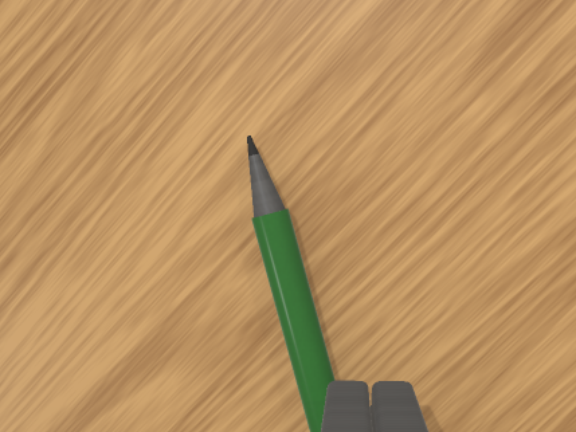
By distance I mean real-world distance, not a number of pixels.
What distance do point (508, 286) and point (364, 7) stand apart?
64 mm

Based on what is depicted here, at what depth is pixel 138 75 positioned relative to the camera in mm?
140

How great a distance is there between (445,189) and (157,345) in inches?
2.85

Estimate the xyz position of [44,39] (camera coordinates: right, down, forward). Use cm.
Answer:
(-5.4, -3.9, 14.4)

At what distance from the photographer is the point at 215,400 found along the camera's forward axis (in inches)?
5.60

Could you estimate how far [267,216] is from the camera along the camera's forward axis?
127mm

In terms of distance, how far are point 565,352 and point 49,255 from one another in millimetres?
115

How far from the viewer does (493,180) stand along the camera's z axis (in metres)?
0.124

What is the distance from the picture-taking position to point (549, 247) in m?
0.123

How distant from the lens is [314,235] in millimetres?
134

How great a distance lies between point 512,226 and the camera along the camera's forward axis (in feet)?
0.408

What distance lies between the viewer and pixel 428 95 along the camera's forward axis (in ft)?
0.412

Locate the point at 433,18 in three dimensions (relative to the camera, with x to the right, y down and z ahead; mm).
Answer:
(29, -40, 124)
